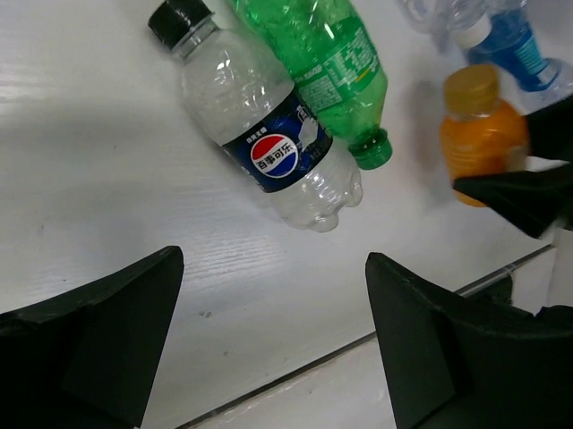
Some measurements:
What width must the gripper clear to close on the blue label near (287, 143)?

Roughly 4.8 centimeters

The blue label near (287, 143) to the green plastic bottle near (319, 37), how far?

Roughly 6.2 centimeters

